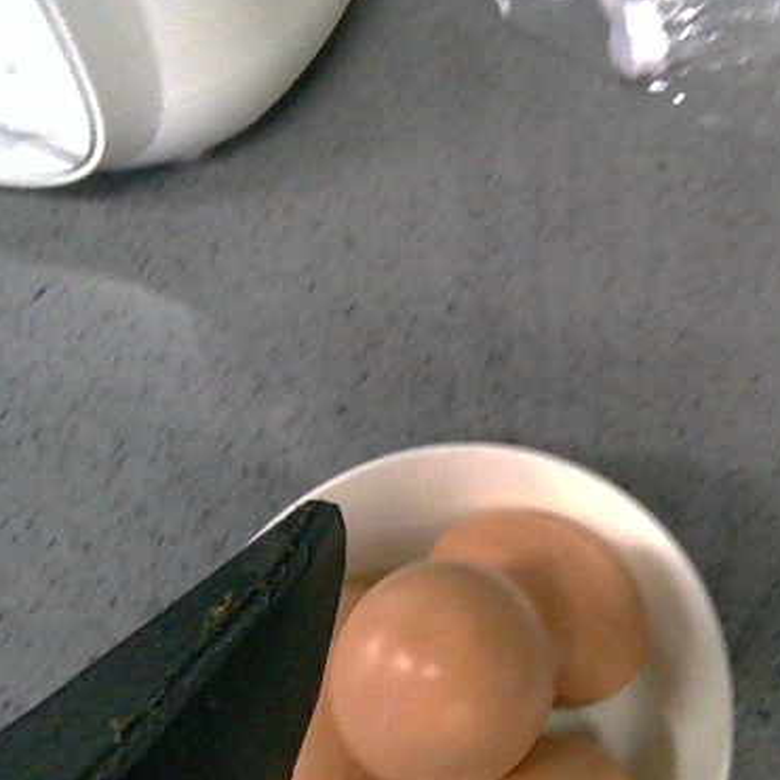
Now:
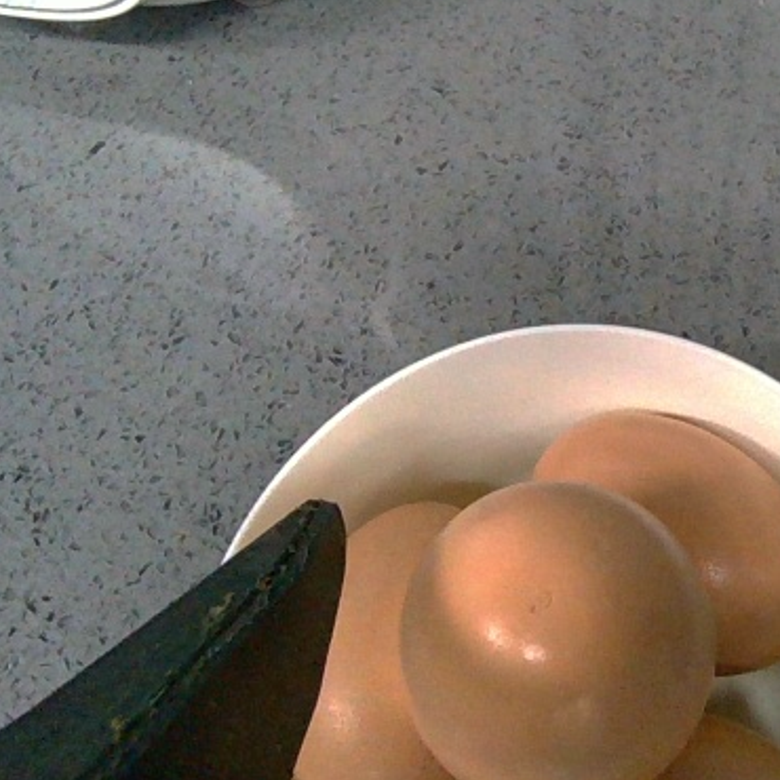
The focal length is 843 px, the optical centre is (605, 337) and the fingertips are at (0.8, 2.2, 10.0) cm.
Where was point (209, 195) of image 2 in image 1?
[147, 333]
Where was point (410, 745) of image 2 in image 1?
[339, 762]
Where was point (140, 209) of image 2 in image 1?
[83, 346]
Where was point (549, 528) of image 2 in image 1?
[440, 591]
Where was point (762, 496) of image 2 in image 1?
[602, 571]
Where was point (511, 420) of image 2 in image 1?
[411, 518]
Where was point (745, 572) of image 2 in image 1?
[587, 628]
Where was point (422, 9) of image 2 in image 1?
[332, 173]
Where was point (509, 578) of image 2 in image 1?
[412, 627]
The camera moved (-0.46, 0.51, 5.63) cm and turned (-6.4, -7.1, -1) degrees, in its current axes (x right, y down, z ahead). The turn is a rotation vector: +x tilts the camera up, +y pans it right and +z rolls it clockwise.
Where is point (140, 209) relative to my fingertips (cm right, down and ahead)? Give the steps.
In image 1: (83, 346)
Lens distortion: small
With the camera's turn undone = (83, 346) rotated by (6.4, 7.1, 1) degrees = (216, 246)
Disparity in x = 216 - 140 = 76 px
Pixels from centre = 216 - 605 = -389 px
Depth = (focal length · move right - pixels from centre · move ahead) / disparity = (843 · (-0.46) - (-389) · 5.63) / 76 = (-387.78 - (-2190.07)) / 76 = 1802.29 / 76 = 23.7 cm
Right of the camera = (x - centre x) · depth / focal length = (140 - 605) · 23.7 / 843 = -13.1 cm
Down from the camera = (y - centre y) · depth / focal length = (209 - 337) · 23.7 / 843 = -3.6 cm
From the fingertips = (right, down, depth) - fingertips = (-13.1, -3.6, 23.7) - (0.8, 2.2, 10.0) = (-13.9, -5.8, 13.7) cm
Between the fingers? no
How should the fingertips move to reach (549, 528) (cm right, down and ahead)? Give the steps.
In image 1: (440, 591)
Lens distortion: small
With the camera's turn undone = (440, 591) rotated by (6.4, 7.1, 1) degrees = (546, 486)
Disparity in y = 486 - 528 = -42 px
Pixels from centre = 486 - 337 = 149 px
Depth = (focal length · move down - pixels from centre · move ahead) / disparity = (843 · 0.51 - 149 · 5.63) / (-42) = (429.93 - 838.87) / (-42) = -408.94 / (-42) = 9.7 cm
Right of the camera = (x - centre x) · depth / focal length = (549 - 605) · 9.7 / 843 = -0.6 cm
Down from the camera = (y - centre y) · depth / focal length = (528 - 337) · 9.7 / 843 = 2.2 cm
From the fingertips = (right, down, depth) - fingertips = (-0.6, 2.2, 9.7) - (0.8, 2.2, 10.0) = (-1.4, 0.0, -0.3) cm
Between the fingers? yes
